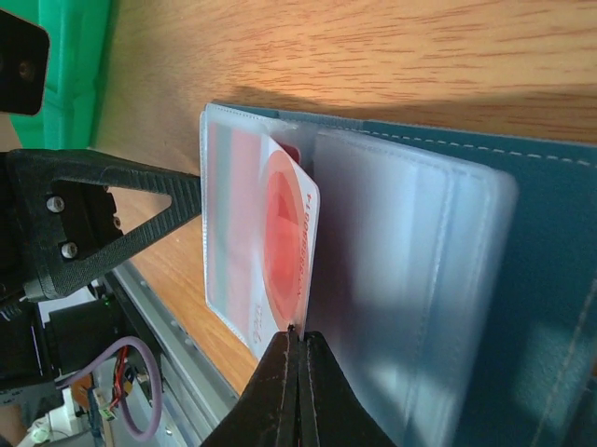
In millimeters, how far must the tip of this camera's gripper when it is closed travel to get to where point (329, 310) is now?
15

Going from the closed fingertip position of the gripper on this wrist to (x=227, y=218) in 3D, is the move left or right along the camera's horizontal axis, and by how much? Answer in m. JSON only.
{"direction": "left", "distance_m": 0.029}

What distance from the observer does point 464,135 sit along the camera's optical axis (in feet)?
0.258

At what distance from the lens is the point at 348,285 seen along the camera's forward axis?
9.3 cm

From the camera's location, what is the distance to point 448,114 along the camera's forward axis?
8.3 cm

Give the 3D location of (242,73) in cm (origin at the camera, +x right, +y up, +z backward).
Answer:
(-2.1, 5.9, -14.6)

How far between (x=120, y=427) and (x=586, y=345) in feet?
2.101

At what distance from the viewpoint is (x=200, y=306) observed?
8.91 inches

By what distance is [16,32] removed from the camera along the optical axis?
161 mm

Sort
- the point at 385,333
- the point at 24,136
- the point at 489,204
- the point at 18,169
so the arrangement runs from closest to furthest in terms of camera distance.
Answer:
the point at 489,204 < the point at 385,333 < the point at 18,169 < the point at 24,136

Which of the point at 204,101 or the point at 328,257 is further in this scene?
the point at 204,101

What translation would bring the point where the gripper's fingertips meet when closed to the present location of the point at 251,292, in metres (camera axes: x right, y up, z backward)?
(-0.017, 0.007, -0.043)

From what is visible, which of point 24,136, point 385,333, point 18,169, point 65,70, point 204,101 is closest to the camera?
point 385,333

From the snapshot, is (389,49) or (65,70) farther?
(65,70)

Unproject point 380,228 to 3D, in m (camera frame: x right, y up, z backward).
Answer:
(0.019, -0.002, -0.082)

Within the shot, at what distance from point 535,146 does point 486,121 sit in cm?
1.2

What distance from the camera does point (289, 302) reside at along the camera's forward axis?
9.5 cm

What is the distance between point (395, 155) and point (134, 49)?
0.232 metres

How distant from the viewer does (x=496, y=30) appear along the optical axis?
7.2 centimetres

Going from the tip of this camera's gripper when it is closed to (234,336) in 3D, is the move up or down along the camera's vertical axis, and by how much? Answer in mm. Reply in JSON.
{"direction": "down", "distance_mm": 27}

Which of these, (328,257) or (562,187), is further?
(328,257)

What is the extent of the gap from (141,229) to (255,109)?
7.6cm

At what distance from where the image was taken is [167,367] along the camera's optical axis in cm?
30.2

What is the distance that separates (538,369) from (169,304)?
251mm

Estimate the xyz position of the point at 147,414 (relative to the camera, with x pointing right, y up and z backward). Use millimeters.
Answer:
(-137, -180, -337)

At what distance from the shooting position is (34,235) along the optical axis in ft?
0.511

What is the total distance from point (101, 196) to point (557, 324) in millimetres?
191
